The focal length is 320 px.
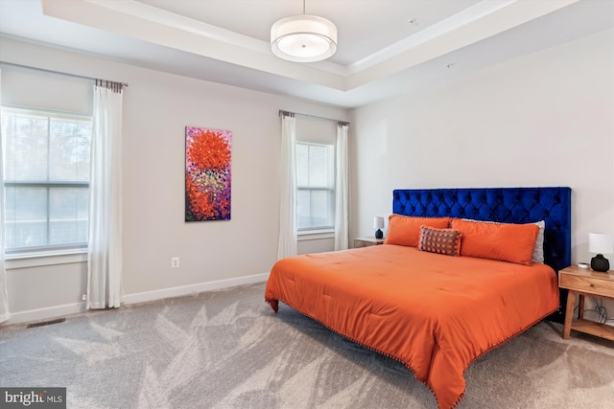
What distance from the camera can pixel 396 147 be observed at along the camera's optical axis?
4828mm

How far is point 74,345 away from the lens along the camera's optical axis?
8.72ft

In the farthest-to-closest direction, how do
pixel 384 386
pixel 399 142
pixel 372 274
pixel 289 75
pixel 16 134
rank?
pixel 399 142 → pixel 289 75 → pixel 16 134 → pixel 372 274 → pixel 384 386

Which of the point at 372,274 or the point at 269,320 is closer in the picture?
the point at 372,274

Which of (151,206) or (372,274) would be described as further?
(151,206)

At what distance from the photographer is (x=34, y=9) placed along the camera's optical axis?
2.58 meters

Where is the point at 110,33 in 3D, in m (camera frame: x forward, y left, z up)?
(2.92, 1.77, 1.55)

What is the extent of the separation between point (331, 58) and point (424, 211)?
92.5 inches

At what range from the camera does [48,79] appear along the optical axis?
128 inches

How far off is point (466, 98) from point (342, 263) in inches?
104

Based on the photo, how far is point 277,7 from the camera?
307 centimetres

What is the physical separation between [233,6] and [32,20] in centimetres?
169

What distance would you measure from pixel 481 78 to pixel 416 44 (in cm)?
89

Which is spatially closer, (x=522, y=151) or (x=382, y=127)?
(x=522, y=151)

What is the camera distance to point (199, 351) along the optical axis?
2.57 m

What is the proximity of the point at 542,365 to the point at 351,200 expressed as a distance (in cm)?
362

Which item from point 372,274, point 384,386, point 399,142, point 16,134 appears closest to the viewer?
point 384,386

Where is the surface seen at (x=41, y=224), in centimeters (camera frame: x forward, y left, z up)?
(329, 270, -20)

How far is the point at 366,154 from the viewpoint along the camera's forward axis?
5.32 meters

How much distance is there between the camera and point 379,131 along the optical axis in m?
5.08

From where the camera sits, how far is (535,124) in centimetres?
338

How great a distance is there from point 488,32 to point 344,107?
270 centimetres

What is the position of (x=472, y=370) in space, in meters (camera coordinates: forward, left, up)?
(2.26, -1.16, -1.16)
